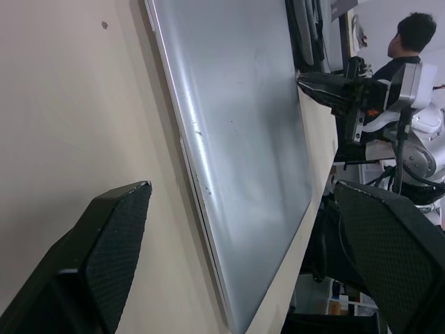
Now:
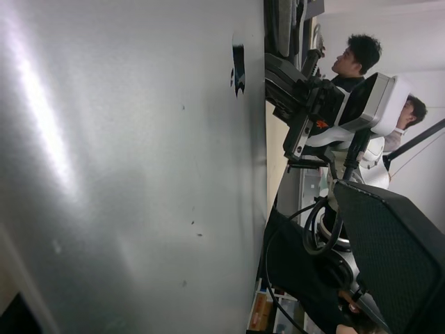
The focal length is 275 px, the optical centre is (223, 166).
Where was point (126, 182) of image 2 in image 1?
[240, 175]
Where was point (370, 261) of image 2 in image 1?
on the gripper
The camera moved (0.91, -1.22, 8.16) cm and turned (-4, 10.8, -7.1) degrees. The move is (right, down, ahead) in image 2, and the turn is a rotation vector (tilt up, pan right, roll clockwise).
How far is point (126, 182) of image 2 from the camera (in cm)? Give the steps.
In image 1: (240, 175)
Lens distortion: small
With the camera's turn undone = (240, 175) rotated by (4, -10.8, 7.1) degrees = (188, 155)
Shift in x = 188 - 126 = 62 px
Pixels from centre = 188 - 223 = -35 px
Depth = (focal length * move right - pixels from centre * move ahead) / shift = (275 * 0.91 - (-35) * 8.16) / 62 = (250.25 - (-285.6)) / 62 = 535.85 / 62 = 8.6 cm
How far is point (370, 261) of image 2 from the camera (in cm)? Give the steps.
In image 1: it moves with the camera, so can't triangulate
Estimated depth ≈ 7.5 cm
